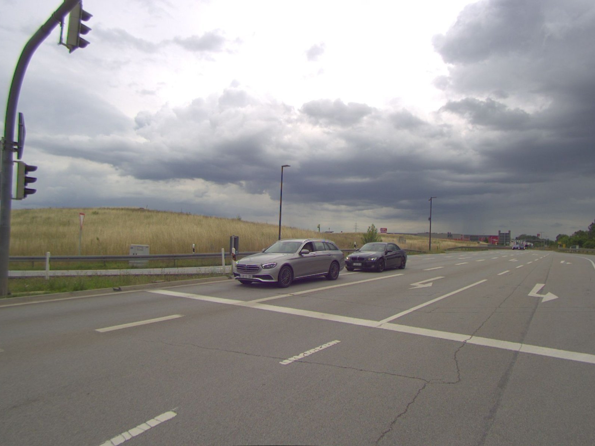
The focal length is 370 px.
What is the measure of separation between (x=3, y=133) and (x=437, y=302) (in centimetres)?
1134

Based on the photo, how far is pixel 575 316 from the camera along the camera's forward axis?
23.9ft

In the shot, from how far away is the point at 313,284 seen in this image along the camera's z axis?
37.0 feet

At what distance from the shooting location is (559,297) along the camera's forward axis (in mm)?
9683

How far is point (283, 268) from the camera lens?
37.5 feet

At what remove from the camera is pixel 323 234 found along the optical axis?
41207mm

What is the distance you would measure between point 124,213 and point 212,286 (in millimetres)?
39918

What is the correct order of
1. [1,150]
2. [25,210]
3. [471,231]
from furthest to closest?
1. [471,231]
2. [25,210]
3. [1,150]

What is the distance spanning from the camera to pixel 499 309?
794 centimetres

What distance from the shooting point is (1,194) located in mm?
8835

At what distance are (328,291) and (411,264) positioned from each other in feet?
37.1

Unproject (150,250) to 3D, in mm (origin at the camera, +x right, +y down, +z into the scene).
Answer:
(-10365, 1842, 25223)

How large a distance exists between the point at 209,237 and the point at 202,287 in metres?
20.6

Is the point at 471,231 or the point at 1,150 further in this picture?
the point at 471,231

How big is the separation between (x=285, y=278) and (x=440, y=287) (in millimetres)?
4607

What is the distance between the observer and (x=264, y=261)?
36.5 feet

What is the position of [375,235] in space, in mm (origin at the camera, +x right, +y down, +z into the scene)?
(8559, 1357, 40919)

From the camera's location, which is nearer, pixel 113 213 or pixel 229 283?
pixel 229 283

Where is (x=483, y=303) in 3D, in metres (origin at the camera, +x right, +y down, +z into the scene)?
(4.20, 1.77, 8.54)

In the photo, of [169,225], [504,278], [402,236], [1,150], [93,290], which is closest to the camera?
[93,290]

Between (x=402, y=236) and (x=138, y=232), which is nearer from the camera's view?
(x=138, y=232)

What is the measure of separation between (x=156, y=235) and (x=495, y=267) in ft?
77.7

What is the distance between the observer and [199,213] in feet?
162
